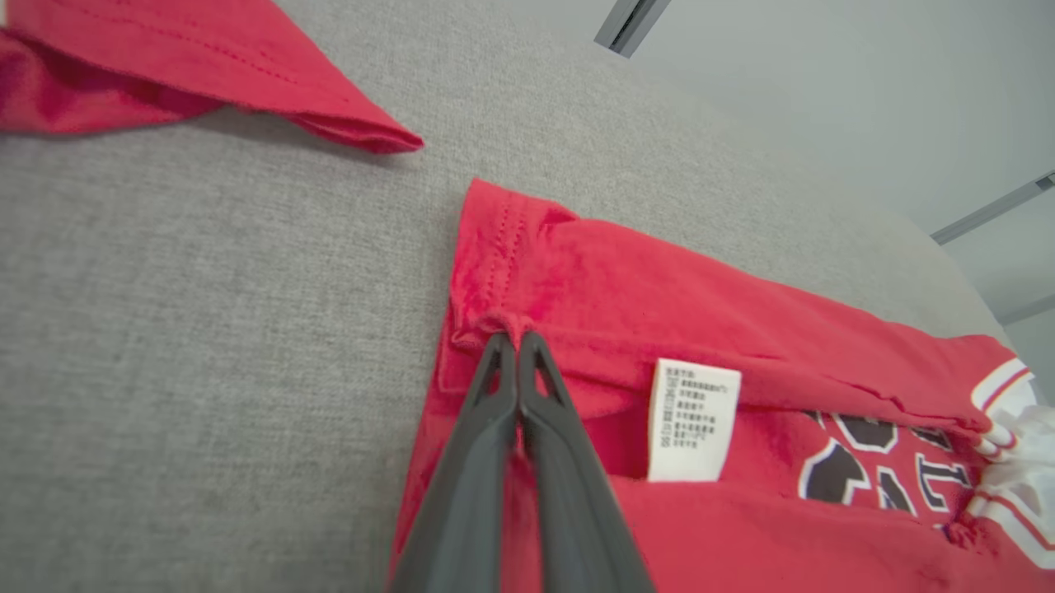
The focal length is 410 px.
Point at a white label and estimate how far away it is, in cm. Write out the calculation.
Pixel: (692, 421)
Edge pixels: (683, 481), (699, 365)
Size in the image = sqrt((699 - 683)**2 + (481 - 365)**2) = 117 px
True size ~ 3.3 cm
Distance from the camera = focal length * true size / size in the image = 410 * 3.3 / 117 = 11.6 cm
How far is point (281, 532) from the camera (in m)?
0.08
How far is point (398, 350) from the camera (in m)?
0.11
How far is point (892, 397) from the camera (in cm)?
17.8
